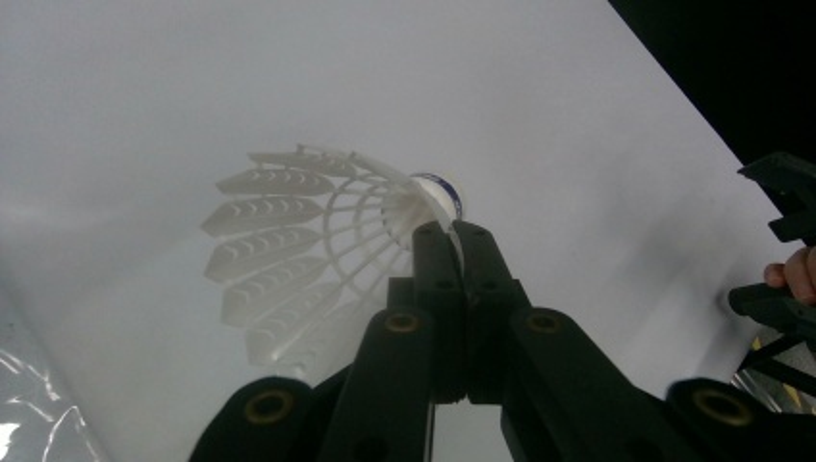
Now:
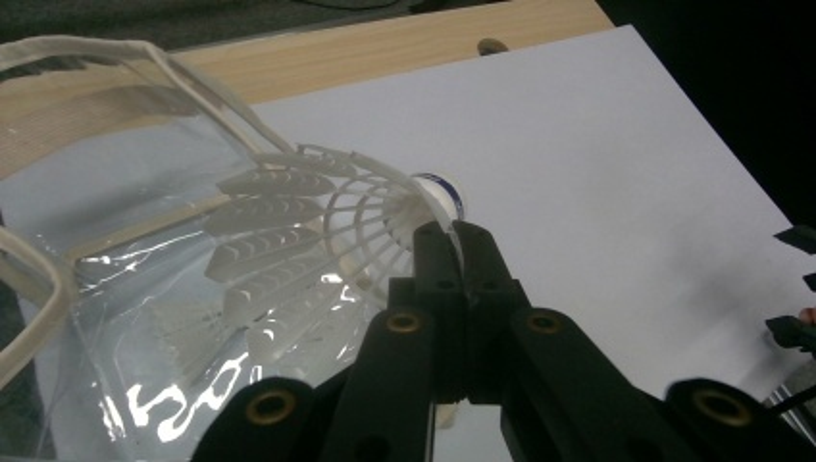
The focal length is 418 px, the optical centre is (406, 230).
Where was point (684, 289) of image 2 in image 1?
[622, 255]
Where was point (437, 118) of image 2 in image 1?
[231, 31]
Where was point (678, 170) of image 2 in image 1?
[601, 91]
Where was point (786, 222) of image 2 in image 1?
[725, 147]
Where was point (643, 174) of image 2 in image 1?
[558, 99]
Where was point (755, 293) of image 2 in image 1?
[703, 244]
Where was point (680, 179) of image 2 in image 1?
[604, 104]
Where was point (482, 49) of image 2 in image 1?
out of view
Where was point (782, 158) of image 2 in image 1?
[711, 70]
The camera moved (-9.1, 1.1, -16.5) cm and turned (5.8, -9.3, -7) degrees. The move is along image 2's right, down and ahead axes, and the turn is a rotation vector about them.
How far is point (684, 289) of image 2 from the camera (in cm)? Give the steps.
In image 1: (622, 255)
Lens distortion: small
With the camera's turn undone = (622, 255) rotated by (-5.8, 9.3, 7) degrees = (713, 337)
Disparity in y = 337 − 289 = 48 px
Pixels from centre = 337 − 230 = 107 px
Depth = (focal length × move down − pixels from centre × move ahead) / disparity = (418 × 1.1 − 107 × (-16.5)) / 48 = (459.8 − (-1765.5)) / 48 = 2225.3 / 48 = 46.4 cm
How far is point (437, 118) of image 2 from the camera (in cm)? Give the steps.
In image 1: (231, 31)
Lens distortion: small
With the camera's turn undone = (231, 31) rotated by (-5.8, 9.3, 7) degrees = (332, 75)
Disparity in x = 332 − 437 = -105 px
Pixels from centre = 332 − 406 = -74 px
Depth = (focal length × move right − pixels from centre × move ahead) / disparity = (418 × (-9.1) − (-74) × (-16.5)) / (-105) = (-3803.8 − 1221) / (-105) = -5024.8 / (-105) = 47.9 cm
